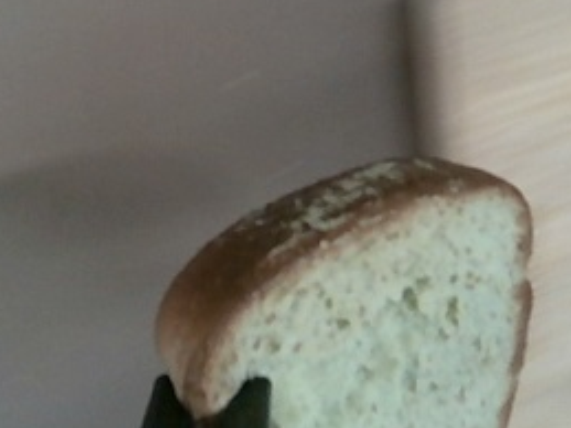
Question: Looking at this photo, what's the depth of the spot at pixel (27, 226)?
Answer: ~27 cm

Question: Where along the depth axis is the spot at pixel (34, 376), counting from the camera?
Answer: ~29 cm

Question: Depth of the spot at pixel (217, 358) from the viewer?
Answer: ~15 cm

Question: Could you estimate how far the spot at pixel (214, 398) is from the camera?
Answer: ~15 cm

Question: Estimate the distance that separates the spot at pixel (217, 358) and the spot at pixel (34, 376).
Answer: ~17 cm

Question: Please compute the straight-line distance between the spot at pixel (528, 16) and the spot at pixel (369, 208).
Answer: ~14 cm

